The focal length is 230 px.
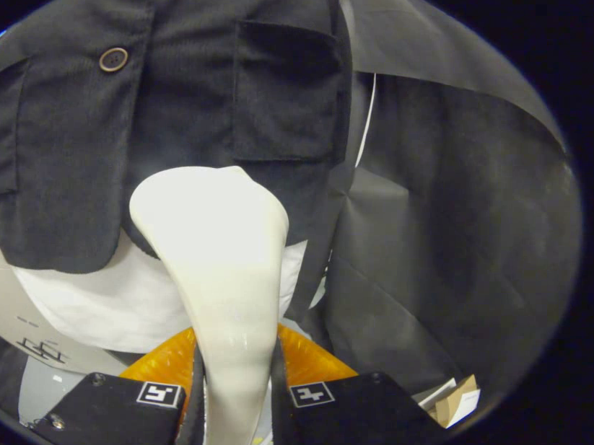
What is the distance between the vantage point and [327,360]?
9.3 cm

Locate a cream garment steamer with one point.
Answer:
(213,258)

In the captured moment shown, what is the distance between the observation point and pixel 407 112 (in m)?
0.501

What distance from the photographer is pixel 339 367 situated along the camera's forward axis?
8.6 centimetres

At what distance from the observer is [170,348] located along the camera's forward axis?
89mm

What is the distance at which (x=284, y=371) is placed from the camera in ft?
0.274

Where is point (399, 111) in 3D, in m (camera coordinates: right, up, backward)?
(0.303, 0.342, -0.521)

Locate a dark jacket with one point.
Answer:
(149, 114)

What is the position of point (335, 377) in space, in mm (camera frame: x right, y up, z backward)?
(22, -76, -79)

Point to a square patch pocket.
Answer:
[287, 92]

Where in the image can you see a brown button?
(113,59)

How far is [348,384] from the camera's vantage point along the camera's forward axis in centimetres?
6.8

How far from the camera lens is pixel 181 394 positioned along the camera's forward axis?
53 millimetres

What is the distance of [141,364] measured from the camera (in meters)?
0.068
